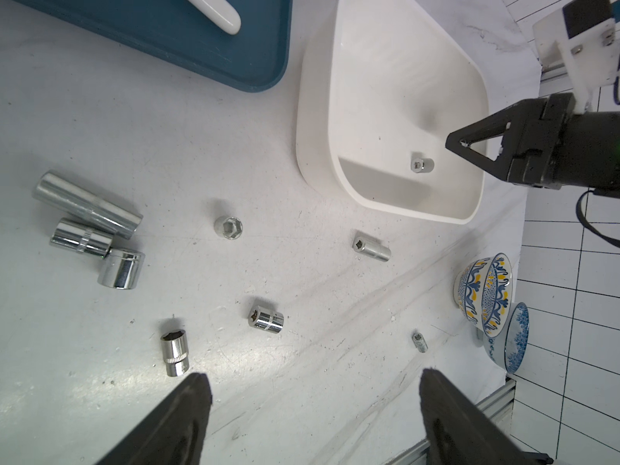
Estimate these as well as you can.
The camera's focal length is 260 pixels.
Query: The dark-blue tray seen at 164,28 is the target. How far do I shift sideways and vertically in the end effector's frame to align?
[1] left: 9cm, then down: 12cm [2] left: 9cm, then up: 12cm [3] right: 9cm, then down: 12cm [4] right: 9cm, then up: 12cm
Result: [2]
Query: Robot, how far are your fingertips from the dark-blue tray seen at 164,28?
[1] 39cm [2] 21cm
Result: [2]
